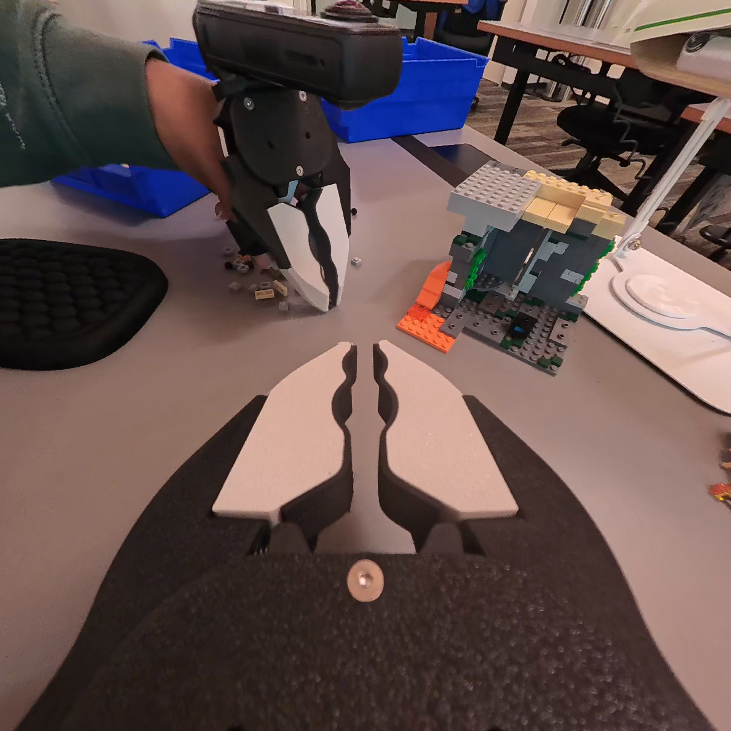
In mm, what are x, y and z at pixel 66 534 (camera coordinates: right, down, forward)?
(-154, 87, 158)

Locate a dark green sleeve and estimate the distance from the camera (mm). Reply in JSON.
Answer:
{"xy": [71, 99], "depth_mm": 188}

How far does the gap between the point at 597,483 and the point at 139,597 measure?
235 mm

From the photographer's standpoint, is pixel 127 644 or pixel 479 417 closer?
pixel 127 644

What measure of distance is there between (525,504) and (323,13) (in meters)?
0.194

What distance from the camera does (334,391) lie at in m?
0.097

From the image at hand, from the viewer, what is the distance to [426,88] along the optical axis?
51.7 centimetres

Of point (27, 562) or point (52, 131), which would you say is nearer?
point (27, 562)

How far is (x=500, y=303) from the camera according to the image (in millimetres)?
285

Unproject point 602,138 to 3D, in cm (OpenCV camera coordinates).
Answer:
(126.4, -121.0, 163.3)

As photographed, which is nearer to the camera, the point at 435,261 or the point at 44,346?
the point at 44,346

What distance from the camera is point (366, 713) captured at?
0.038 m

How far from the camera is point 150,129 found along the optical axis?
203 millimetres

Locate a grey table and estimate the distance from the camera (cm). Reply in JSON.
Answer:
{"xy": [118, 435], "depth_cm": 19.1}

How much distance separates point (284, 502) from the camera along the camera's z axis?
0.214 feet

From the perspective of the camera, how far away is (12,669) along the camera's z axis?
12.8cm

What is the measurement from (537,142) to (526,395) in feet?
11.974

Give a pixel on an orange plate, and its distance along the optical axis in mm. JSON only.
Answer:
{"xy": [426, 328], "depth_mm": 263}

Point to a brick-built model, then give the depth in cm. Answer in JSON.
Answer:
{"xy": [526, 257], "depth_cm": 25.6}

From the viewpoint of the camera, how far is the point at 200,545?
5.8 centimetres

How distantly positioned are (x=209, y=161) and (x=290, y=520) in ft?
0.795
